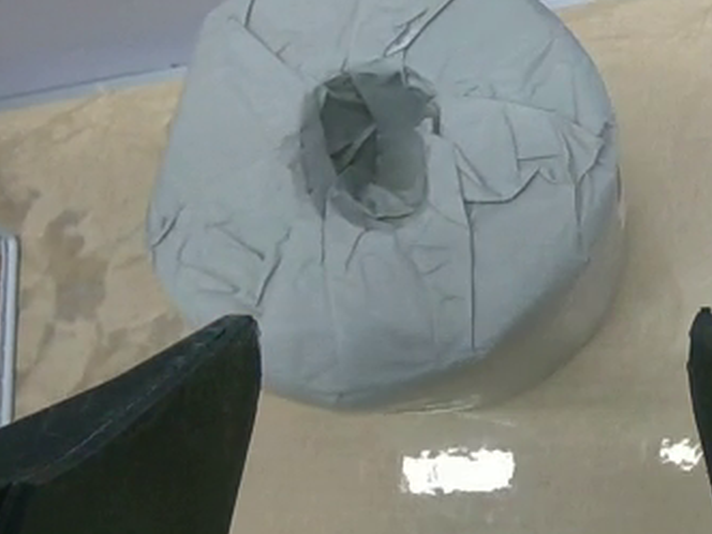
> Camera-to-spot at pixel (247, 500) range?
12.0 inches.
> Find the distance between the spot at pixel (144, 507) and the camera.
4.2 inches.
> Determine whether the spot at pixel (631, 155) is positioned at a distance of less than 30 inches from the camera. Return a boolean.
True
